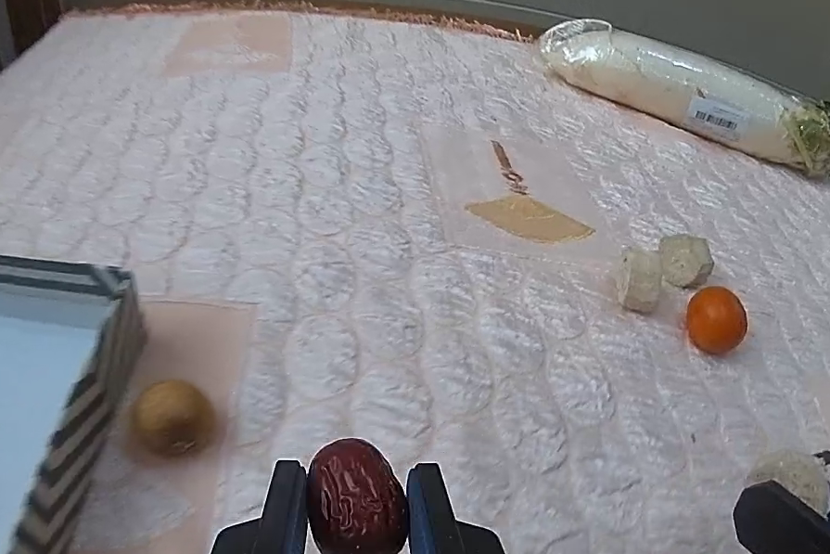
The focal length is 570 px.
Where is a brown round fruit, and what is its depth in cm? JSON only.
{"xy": [172, 412], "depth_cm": 18.0}
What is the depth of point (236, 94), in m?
0.371
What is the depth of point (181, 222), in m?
0.274
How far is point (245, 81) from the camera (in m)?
0.387
